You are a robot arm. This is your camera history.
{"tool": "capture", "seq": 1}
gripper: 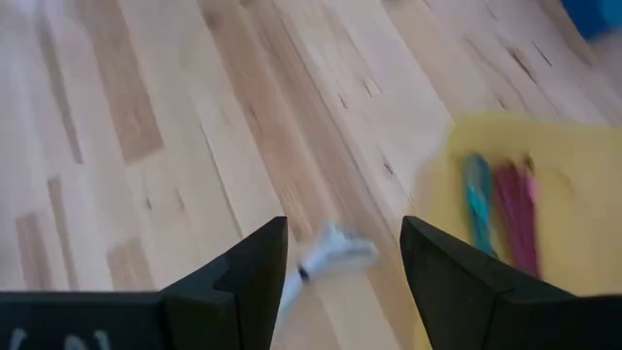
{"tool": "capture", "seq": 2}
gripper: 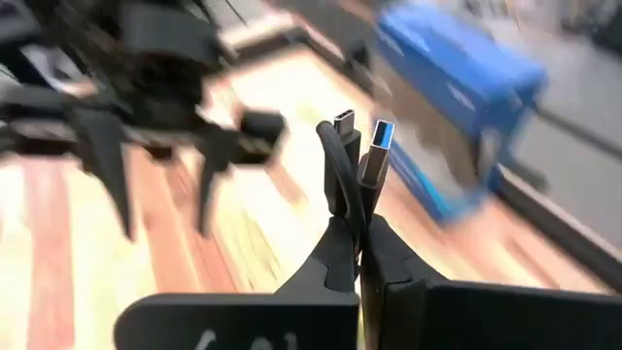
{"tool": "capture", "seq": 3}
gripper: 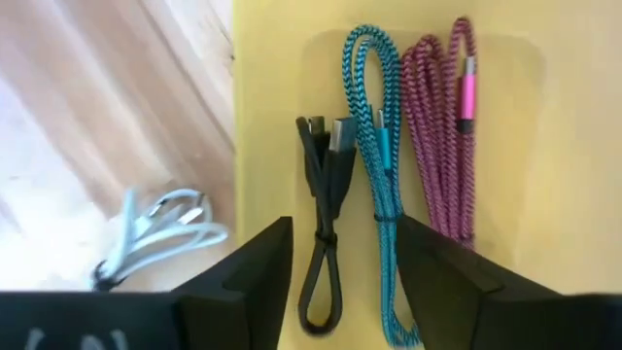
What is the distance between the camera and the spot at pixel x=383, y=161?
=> 13.4cm
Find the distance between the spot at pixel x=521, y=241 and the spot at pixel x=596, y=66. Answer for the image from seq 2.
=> 250.2cm
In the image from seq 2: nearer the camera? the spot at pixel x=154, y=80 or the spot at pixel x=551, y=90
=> the spot at pixel x=154, y=80
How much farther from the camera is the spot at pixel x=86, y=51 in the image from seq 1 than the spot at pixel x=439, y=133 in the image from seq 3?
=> 23.1cm
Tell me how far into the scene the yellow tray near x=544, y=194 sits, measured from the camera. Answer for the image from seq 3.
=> 14.2cm
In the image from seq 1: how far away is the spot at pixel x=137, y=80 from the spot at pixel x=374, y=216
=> 29.1cm
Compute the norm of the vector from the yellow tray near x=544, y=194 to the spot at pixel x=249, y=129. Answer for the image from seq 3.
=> 13.8cm
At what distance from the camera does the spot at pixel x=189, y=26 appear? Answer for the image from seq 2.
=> 19.7cm
